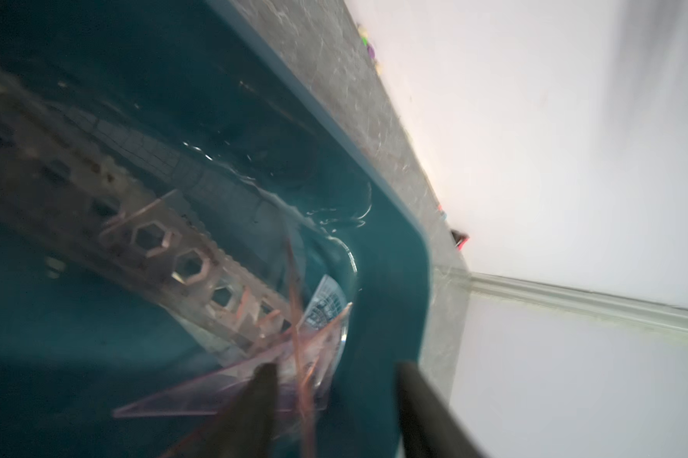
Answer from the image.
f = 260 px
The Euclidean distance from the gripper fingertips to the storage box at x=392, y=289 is 11.3 cm.
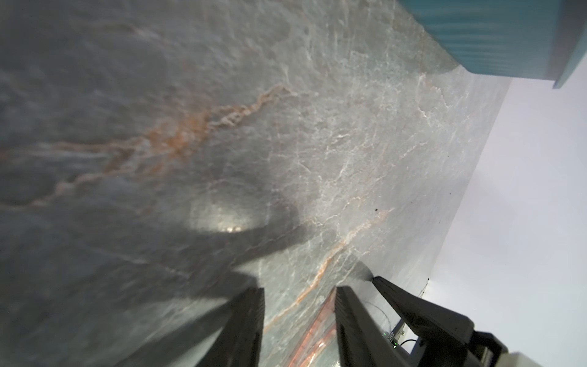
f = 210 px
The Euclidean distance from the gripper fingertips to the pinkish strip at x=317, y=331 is 8.9 cm.
